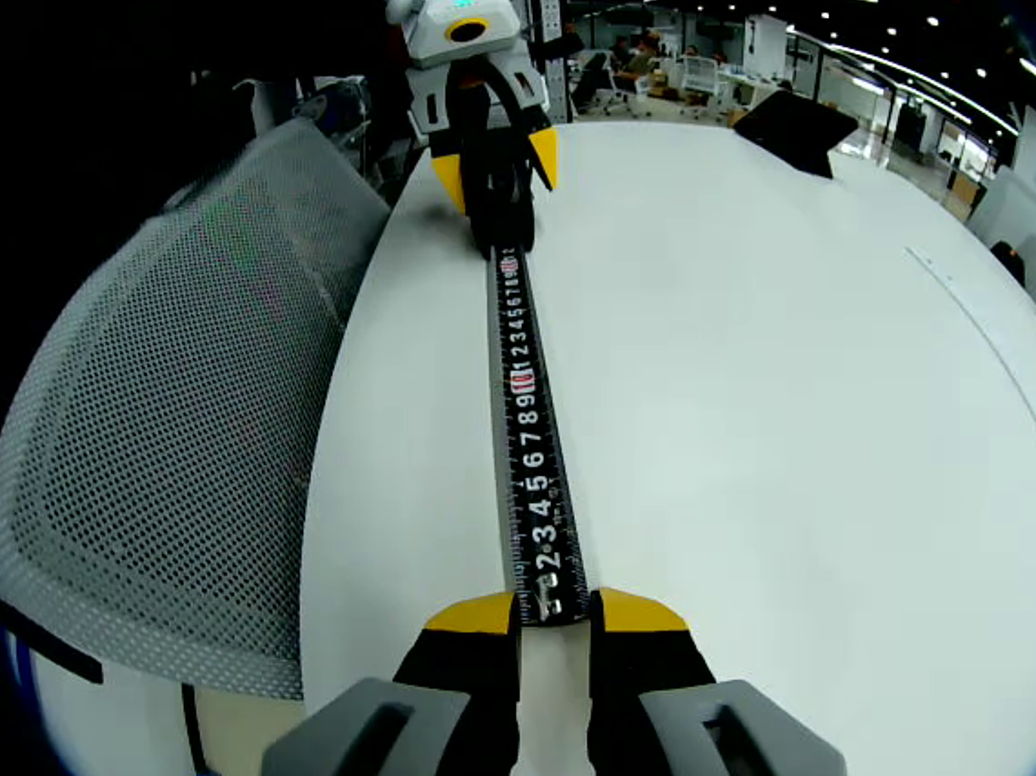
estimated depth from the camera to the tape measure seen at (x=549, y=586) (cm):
11.5
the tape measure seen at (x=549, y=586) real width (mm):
25
